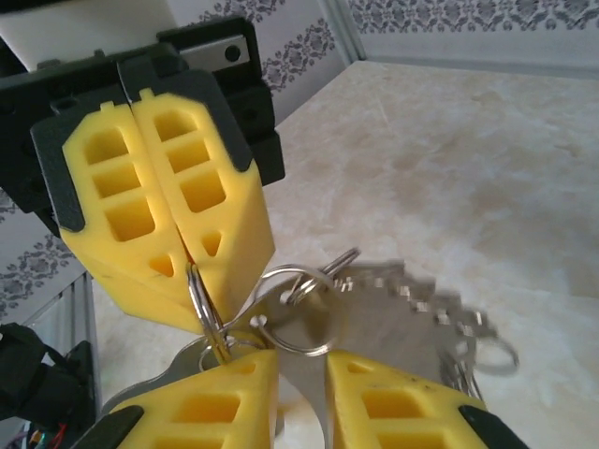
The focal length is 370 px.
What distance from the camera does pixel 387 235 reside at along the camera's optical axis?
424mm

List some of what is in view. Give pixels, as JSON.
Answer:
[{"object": "flat silvery key", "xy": [314, 398]}, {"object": "small split ring", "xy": [299, 314]}, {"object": "thin grey keyring", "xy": [200, 301]}]

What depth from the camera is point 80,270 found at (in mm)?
732

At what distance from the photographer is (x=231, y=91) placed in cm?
14.6

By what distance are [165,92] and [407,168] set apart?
421 mm

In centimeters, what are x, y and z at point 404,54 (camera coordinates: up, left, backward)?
(34.2, -20.7, -71.9)

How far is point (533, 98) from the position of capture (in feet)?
1.50

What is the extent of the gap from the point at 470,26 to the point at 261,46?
0.39 meters

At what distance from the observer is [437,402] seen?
0.07 metres

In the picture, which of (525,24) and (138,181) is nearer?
(138,181)

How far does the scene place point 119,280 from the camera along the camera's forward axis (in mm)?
87

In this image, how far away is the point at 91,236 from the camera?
0.09 m

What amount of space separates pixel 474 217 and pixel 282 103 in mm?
542

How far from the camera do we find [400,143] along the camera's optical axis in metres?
0.53

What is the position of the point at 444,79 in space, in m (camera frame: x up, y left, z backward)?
(0.236, -0.230, -0.582)

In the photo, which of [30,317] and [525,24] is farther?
[30,317]

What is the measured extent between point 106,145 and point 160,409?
0.237 feet

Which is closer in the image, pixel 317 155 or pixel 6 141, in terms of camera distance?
pixel 6 141
